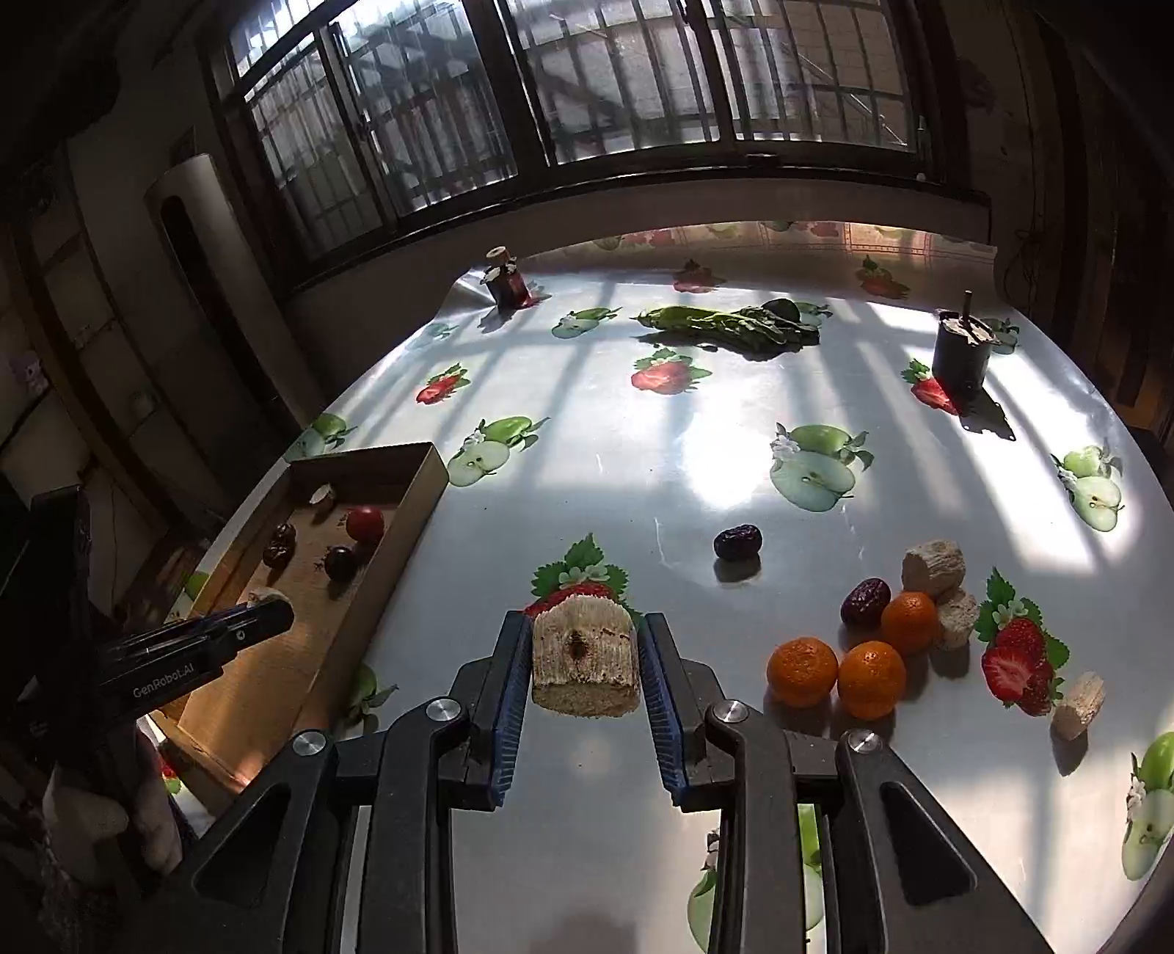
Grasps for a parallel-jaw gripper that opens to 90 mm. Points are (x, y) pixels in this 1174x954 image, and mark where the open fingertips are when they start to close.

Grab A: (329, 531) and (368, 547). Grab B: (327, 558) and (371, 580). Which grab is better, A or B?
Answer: B

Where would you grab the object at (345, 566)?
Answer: [[321, 589], [373, 555]]

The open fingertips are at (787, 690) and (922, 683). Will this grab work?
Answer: No

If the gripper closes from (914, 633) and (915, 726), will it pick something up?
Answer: No

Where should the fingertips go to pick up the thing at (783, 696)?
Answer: [[823, 733], [839, 636]]

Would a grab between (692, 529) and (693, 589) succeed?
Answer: No

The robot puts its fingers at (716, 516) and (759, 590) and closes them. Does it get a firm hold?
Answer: Yes

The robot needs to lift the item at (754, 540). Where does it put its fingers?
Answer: [[718, 529], [759, 572]]

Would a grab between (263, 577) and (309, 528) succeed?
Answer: Yes

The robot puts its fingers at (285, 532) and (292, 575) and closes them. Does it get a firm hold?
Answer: Yes

